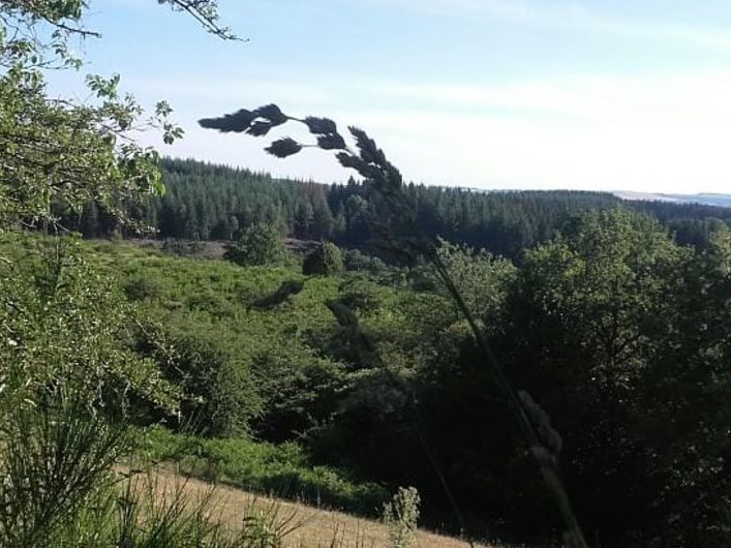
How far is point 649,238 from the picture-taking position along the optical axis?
24.9 m

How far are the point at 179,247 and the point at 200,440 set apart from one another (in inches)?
3144

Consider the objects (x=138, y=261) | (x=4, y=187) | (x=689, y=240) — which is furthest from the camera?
(x=689, y=240)

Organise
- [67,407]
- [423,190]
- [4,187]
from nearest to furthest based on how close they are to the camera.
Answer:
[423,190] → [67,407] → [4,187]

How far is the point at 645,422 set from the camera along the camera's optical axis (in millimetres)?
19120

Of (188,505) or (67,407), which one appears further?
(188,505)

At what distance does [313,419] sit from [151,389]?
2261 cm

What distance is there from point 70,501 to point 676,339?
2005 centimetres

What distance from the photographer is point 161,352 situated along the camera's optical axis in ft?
24.3

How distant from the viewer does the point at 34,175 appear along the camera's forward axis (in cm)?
614

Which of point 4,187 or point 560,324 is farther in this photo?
point 560,324

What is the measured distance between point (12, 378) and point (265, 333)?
111 ft

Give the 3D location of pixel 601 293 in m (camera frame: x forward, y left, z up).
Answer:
(22.79, -7.18, -0.58)

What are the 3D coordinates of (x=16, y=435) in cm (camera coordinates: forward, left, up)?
(200, 94, -43)

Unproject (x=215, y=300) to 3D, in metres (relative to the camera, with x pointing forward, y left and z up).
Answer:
(41.14, 8.25, -1.45)

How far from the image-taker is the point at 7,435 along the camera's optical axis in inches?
80.9

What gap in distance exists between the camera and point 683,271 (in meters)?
20.7

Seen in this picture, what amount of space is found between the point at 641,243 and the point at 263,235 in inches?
2238

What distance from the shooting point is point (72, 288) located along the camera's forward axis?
6.19 meters

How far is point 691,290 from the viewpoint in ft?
66.0

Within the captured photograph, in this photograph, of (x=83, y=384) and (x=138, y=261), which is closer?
(x=83, y=384)

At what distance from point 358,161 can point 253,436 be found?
2808 centimetres

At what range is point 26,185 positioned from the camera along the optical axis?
6023 mm
